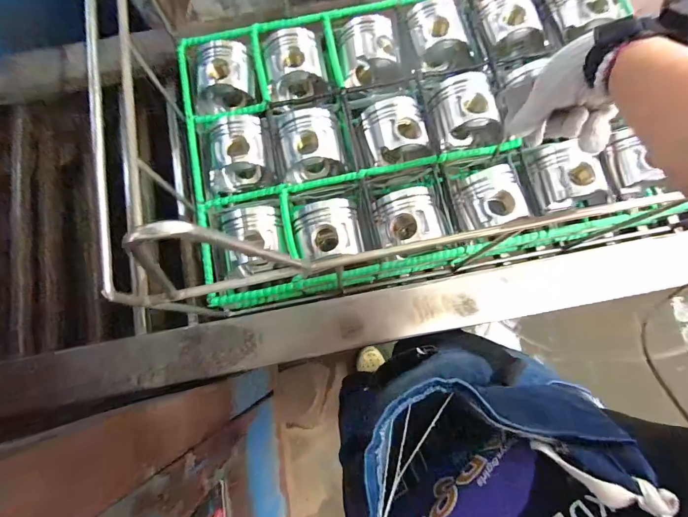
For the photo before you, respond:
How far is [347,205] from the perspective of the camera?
1.844 feet

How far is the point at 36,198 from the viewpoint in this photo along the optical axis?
0.713 m

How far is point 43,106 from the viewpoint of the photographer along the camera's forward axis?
28.48 inches

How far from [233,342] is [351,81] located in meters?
0.500

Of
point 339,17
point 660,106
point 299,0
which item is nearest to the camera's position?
point 660,106

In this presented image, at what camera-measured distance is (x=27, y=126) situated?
0.694 metres

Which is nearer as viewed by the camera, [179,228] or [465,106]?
[179,228]

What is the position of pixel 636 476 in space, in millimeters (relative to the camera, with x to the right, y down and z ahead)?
(137, 102, 166)

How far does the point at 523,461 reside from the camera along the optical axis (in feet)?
0.692

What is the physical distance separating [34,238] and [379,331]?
69.5 cm

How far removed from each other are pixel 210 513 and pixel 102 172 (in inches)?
19.02

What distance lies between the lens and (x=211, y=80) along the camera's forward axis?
23.74 inches

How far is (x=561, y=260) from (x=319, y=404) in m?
0.905

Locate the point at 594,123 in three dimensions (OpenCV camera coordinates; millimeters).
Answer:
(276, -149, 390)

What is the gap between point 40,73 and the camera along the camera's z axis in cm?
70.6

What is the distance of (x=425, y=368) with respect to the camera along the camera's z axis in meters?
0.471

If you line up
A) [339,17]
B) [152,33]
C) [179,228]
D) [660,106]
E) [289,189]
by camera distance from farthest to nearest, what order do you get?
[152,33]
[339,17]
[289,189]
[660,106]
[179,228]

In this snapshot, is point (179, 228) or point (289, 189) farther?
point (289, 189)

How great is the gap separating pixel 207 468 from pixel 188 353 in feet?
0.564

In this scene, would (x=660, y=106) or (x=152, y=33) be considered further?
(x=152, y=33)

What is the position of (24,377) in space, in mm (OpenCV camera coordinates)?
(-334, 124, 370)

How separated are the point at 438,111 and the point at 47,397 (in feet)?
2.185

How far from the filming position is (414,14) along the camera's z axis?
0.629 metres
